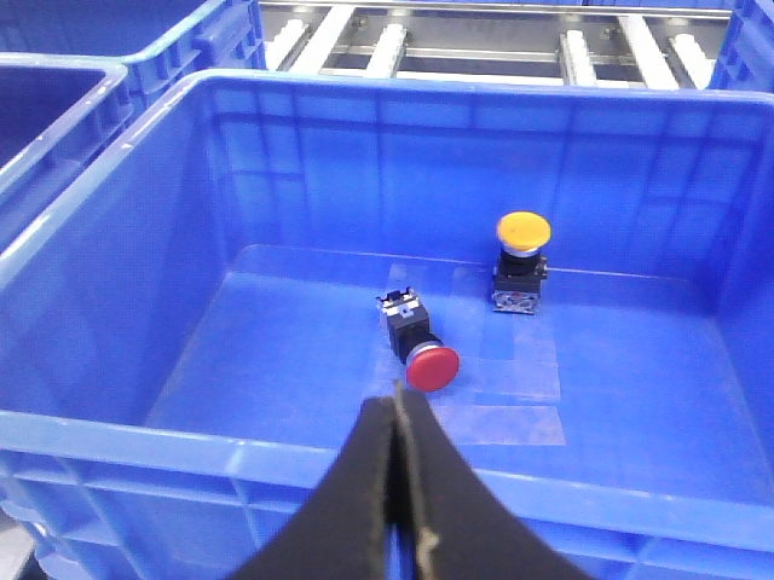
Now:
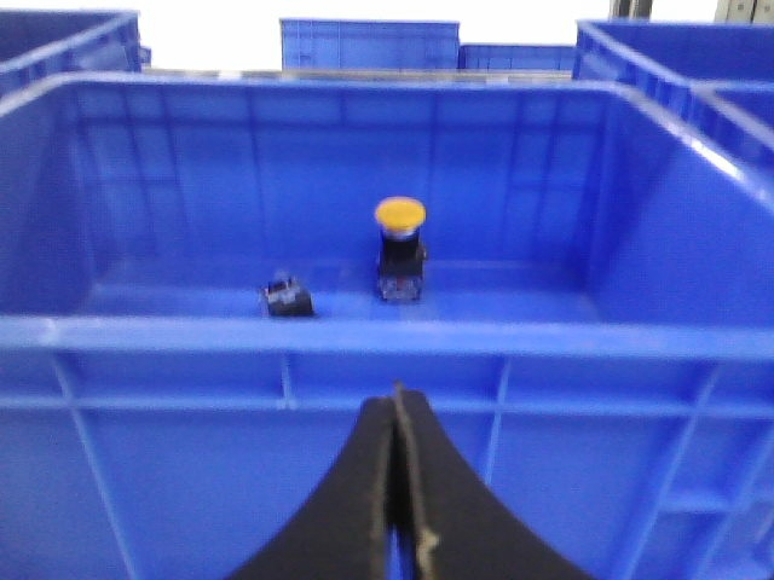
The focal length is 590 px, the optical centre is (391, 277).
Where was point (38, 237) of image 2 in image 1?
[180, 238]
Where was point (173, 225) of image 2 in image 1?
[296, 215]
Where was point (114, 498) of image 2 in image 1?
hidden
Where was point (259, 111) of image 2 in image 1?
[386, 113]
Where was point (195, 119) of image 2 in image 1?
[323, 119]
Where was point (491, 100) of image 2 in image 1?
[637, 111]
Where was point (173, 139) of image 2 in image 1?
[301, 138]
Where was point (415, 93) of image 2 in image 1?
[553, 102]
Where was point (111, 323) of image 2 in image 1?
[281, 445]
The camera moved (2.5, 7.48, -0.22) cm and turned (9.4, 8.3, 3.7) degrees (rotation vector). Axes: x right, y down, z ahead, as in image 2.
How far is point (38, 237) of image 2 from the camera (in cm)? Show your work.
Match in image 1: (180, 238)
Lens distortion: small
With the camera's turn undone = (180, 238) rotated by (-9.4, -8.3, -3.7) degrees = (77, 353)
Shift in y = 353 - 237 = 116 px
Pixels from centre = 353 - 277 = 76 px
Depth = (focal length * move down - pixels from centre * move ahead) / shift = (590 * 7.48 - 76 * (-0.22)) / 116 = (4413.2 - (-16.72)) / 116 = 4429.92 / 116 = 38.2 cm
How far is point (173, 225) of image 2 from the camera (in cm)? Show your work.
Match in image 1: (296, 215)
Lens distortion: small
With the camera's turn undone = (296, 215) rotated by (-9.4, -8.3, -3.7) degrees = (205, 321)
Shift in y = 321 - 225 = 96 px
Pixels from centre = 321 - 277 = 44 px
Depth = (focal length * move down - pixels from centre * move ahead) / shift = (590 * 7.48 - 44 * (-0.22)) / 96 = (4413.2 - (-9.68)) / 96 = 4422.88 / 96 = 46.1 cm
